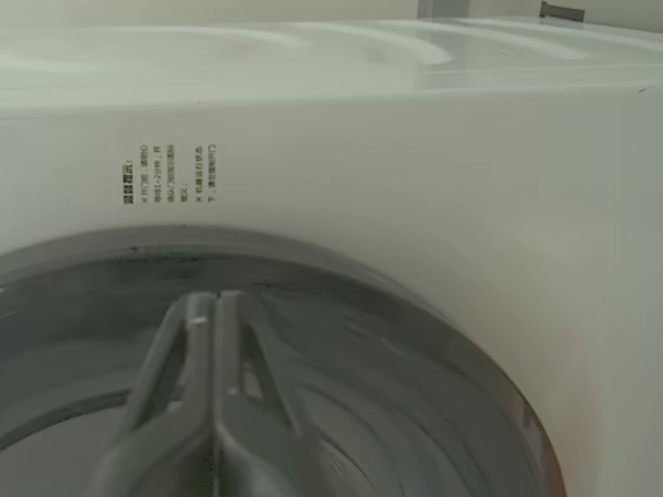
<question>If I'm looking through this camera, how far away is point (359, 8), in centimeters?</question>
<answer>96.2 cm</answer>
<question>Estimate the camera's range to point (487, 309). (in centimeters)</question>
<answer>44.6 cm</answer>
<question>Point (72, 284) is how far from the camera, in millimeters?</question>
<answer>357 mm</answer>
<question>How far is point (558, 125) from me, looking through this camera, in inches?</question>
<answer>16.8 in</answer>
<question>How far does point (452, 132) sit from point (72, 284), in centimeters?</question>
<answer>21.4 cm</answer>
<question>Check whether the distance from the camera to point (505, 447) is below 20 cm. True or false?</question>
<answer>false</answer>
